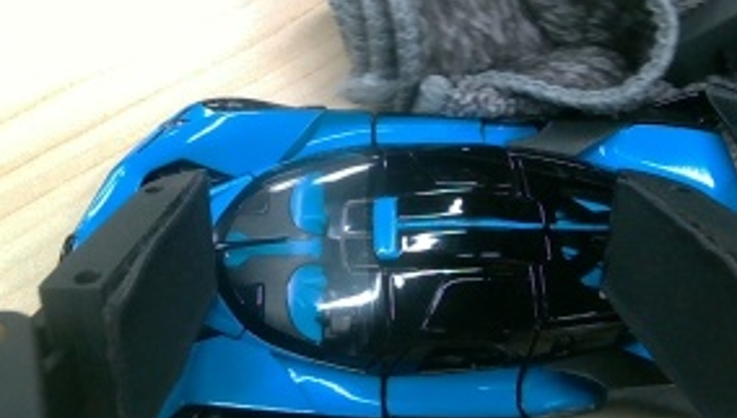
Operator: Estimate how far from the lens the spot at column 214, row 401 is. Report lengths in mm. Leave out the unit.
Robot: 85
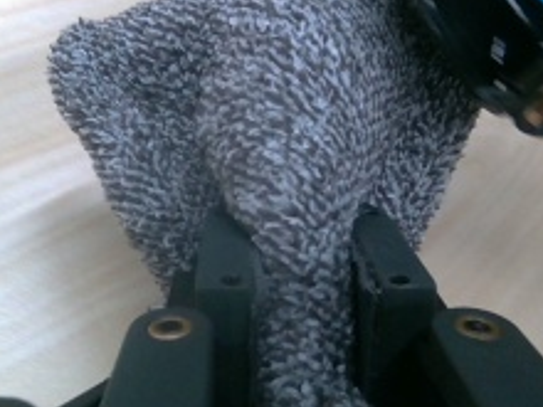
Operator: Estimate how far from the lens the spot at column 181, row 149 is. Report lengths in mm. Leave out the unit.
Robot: 107
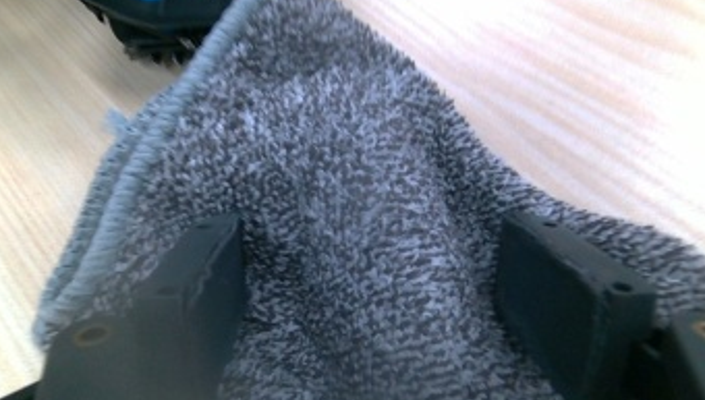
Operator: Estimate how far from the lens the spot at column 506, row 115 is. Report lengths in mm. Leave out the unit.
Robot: 149
